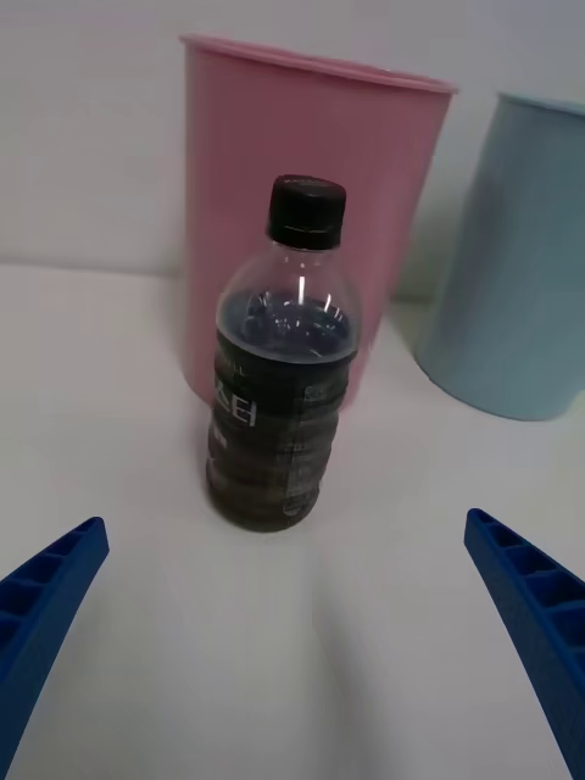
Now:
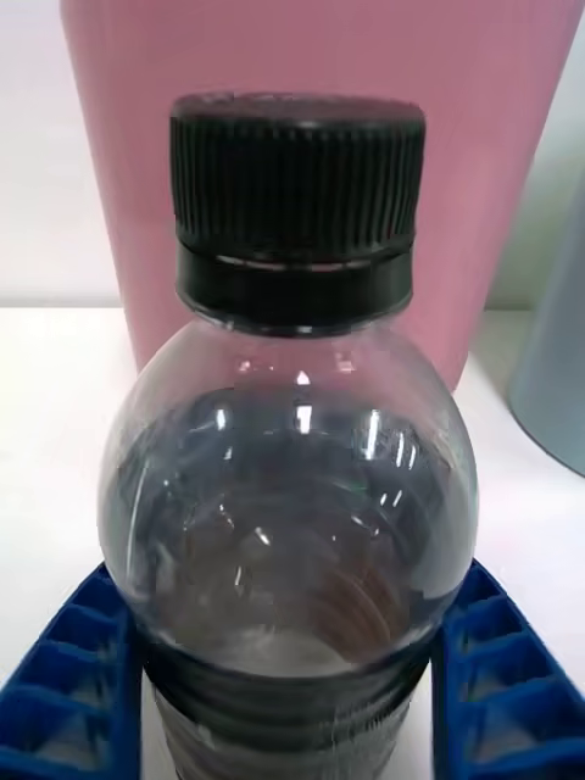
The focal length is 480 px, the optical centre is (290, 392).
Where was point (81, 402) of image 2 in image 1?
[123, 334]
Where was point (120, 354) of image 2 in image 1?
[145, 306]
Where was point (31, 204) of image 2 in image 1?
[81, 190]
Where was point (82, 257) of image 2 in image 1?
[113, 234]
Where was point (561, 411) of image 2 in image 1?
[443, 354]
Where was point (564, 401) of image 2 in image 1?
[445, 348]
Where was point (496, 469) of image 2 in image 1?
[402, 390]
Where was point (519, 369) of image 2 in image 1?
[422, 332]
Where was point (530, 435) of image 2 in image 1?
[426, 373]
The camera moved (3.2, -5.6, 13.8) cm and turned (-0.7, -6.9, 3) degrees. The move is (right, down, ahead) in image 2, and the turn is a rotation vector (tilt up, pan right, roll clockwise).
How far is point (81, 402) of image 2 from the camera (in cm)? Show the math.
In image 1: (123, 334)
Lens distortion: small
Corrected for the turn = (123, 334) rotated by (0.7, 6.9, -3) degrees = (182, 337)
Shift in x = 182 - 81 = 101 px
Pixels from centre = 182 - 290 = -108 px
Depth = (focal length × move right - pixels from centre × move ahead) / shift = (480 × 3.2 - (-108) × 13.8) / 101 = (1536 - (-1490.4)) / 101 = 3026.4 / 101 = 30.0 cm
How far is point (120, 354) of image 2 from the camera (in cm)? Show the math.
In image 1: (145, 306)
Lens distortion: small
Corrected for the turn = (145, 306) rotated by (0.7, 6.9, -3) degrees = (202, 309)
Shift in x = 202 - 120 = 82 px
Pixels from centre = 202 - 290 = -88 px
Depth = (focal length × move right - pixels from centre × move ahead) / shift = (480 × 3.2 - (-88) × 13.8) / 82 = (1536 - (-1214.4)) / 82 = 2750.4 / 82 = 33.5 cm
